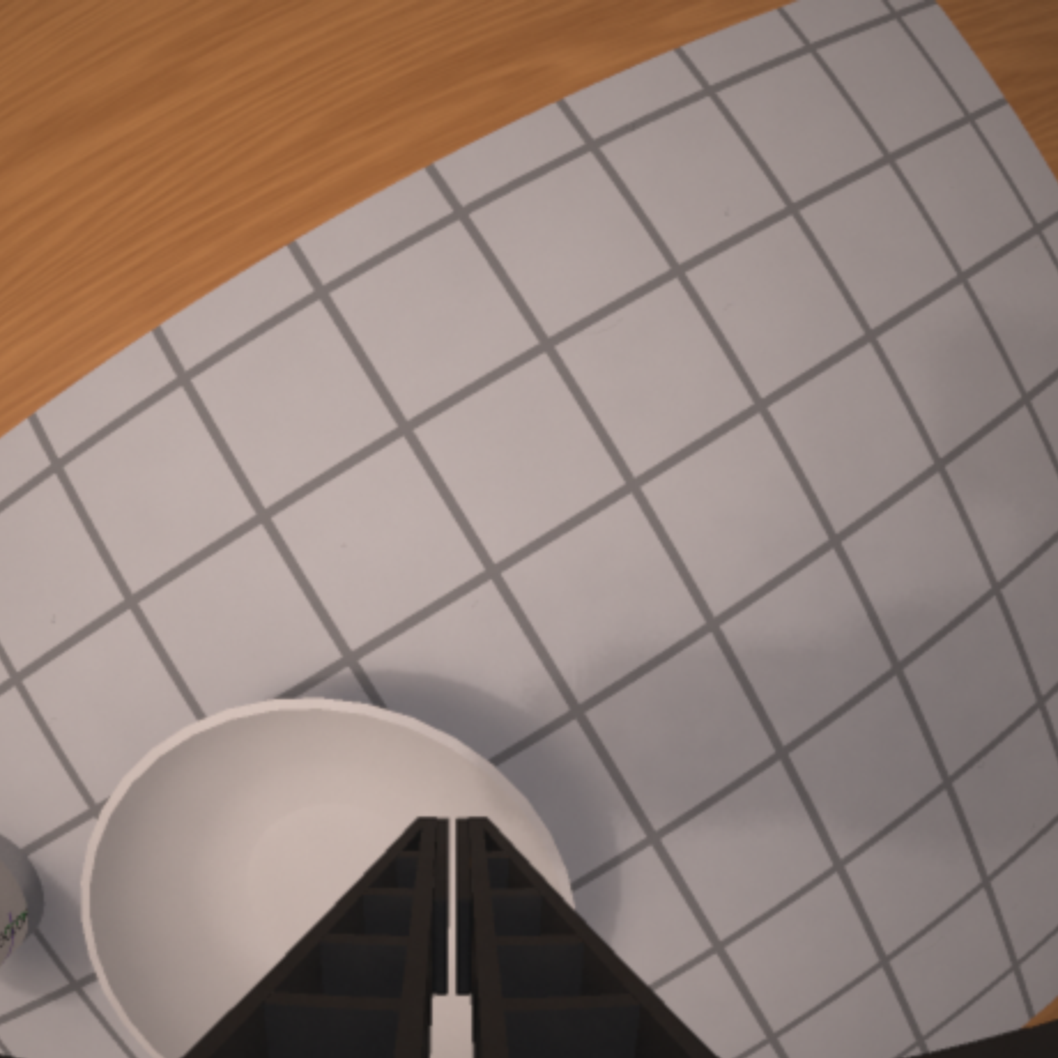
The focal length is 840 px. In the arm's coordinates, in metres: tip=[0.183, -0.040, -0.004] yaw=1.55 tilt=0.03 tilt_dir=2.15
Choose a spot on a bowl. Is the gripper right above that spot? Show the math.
Bowl: at (274, 859)
Where the gripper would land: (445, 747)
Gap right in the image ~ -0.057 m
Gap up in the image ~ -0.050 m
Image right, in the arm's axes = (cos(yaw), sin(yaw)) = (cos(1.55), sin(1.55)) = (0.021, 1.000)
Image up, in the arm's axes = (-sin(yaw), cos(yaw)) = (-1.000, 0.021)
Move = gap right * image right + gap up * image up = -0.057 * (0.021, 1.000) + (-0.050) * (-1.000, 0.021) = (0.049, -0.058) m
New position = tip + move = (0.183, -0.040) + (0.049, -0.058) = (0.232, -0.098) m
Distance to move = sqrt(0.049**2 + (-0.058)**2) = 0.076 m
Lined up (within 0.02 m)? 0.076 >= 0.02, so no
